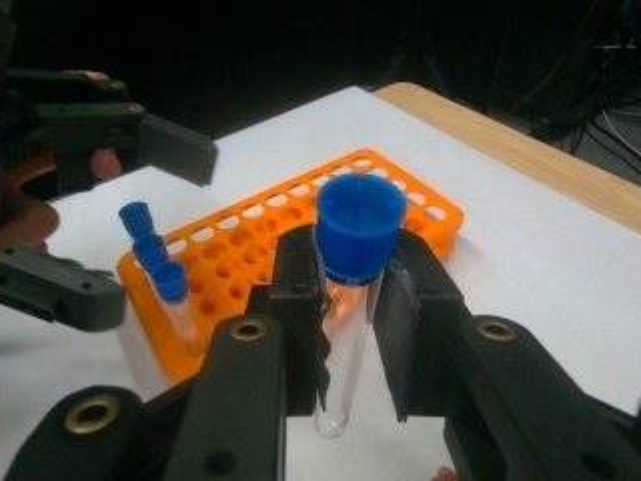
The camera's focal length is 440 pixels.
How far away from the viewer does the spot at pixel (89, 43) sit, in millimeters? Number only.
862

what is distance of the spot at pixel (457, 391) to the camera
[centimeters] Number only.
7

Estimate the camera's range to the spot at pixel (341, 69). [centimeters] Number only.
145

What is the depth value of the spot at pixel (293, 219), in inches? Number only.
14

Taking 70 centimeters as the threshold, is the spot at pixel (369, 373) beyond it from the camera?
No

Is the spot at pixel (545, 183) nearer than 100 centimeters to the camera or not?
Yes

